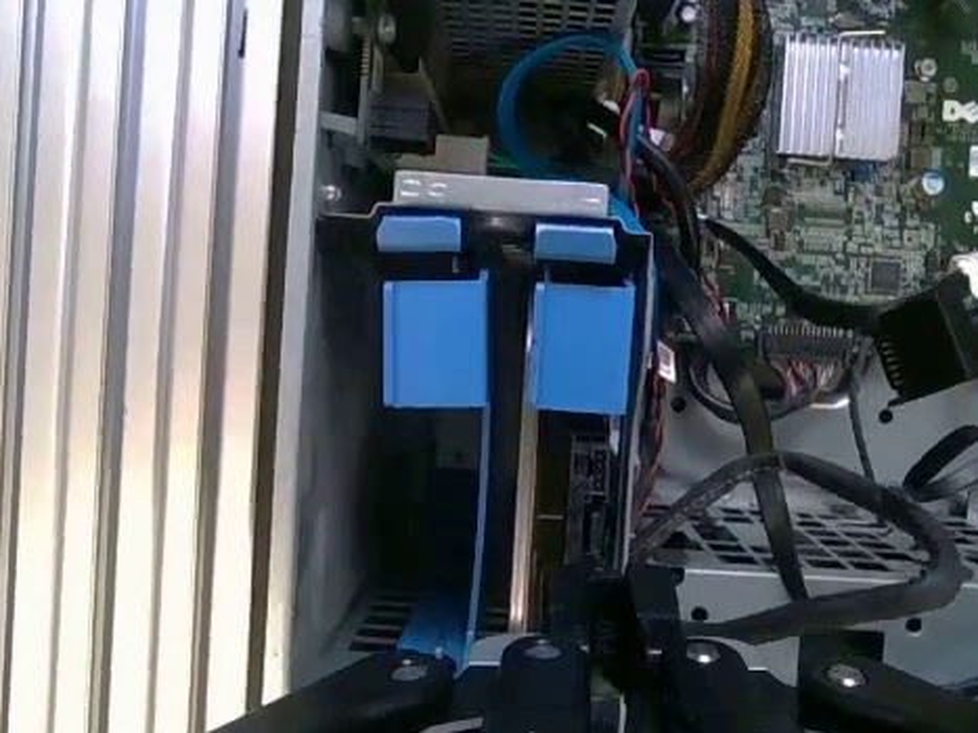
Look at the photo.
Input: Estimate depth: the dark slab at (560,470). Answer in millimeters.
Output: 177 millimeters
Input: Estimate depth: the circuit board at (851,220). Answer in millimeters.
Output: 306 millimeters
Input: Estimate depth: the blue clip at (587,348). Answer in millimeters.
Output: 171 millimeters
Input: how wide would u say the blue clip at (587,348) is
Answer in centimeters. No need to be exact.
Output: 2 centimeters
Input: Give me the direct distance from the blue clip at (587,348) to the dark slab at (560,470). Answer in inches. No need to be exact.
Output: 1 inch
